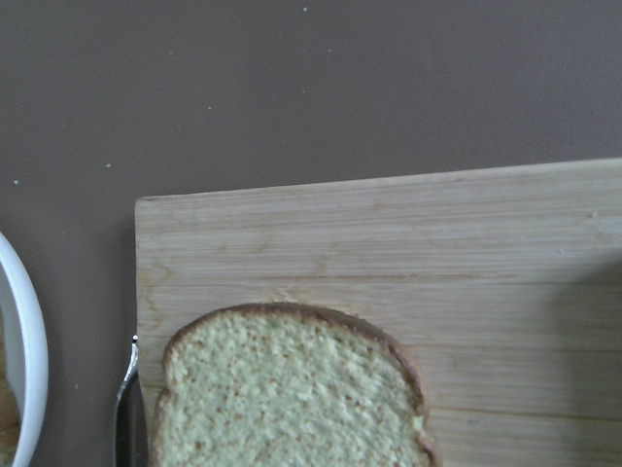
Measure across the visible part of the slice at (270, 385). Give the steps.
Real size ~ 9.6 cm
Edge pixels: (167, 385), (419, 385)
Apparent size = 419 - 167 = 252 px
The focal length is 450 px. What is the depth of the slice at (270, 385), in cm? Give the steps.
Distance from the camera = focal length * real size / apparent size = 450 * 9.6 / 252 = 17.1 cm
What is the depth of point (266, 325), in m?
0.17
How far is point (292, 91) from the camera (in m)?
0.21
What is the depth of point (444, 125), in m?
0.19
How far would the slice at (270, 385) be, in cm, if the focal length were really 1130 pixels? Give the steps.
Distance from the camera = focal length * real size / apparent size = 1130 * 9.6 / 252 = 43.0 cm
